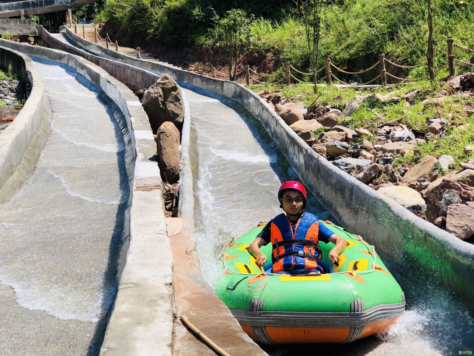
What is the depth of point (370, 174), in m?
6.848
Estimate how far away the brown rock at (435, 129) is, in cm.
816.4
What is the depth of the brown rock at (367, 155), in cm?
781.2
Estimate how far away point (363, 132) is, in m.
8.852
